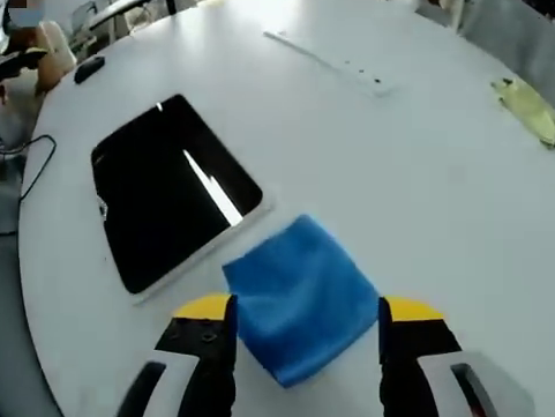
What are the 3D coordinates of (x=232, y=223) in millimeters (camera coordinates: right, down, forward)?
(-38, 13, 203)

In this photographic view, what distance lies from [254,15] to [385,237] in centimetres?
60.9

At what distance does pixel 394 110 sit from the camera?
0.274 meters

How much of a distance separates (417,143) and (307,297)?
21.5 cm

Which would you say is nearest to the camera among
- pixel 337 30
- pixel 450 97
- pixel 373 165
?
pixel 373 165

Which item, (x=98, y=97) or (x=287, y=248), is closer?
(x=287, y=248)

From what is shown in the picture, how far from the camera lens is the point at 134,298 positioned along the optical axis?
176mm

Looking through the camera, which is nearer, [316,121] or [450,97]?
[316,121]

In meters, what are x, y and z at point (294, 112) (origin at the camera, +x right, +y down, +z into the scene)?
(0.020, -0.114, 0.275)

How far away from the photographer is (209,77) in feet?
1.072

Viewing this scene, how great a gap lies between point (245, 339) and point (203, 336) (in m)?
0.082

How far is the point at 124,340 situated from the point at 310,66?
42.0 cm

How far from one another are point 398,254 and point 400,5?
205.7cm

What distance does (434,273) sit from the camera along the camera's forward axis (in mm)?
175

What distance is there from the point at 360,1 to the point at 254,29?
479 millimetres

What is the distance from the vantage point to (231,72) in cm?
33.0

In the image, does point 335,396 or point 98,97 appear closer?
point 335,396

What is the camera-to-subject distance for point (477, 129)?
0.259 m

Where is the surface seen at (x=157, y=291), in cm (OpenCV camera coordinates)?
(-10.2, 7.2, 18.0)

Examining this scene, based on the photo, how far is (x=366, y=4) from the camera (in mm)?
558

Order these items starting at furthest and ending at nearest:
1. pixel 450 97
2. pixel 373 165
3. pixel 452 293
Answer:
pixel 450 97, pixel 373 165, pixel 452 293

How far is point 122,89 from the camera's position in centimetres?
34.3

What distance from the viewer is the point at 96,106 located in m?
0.326
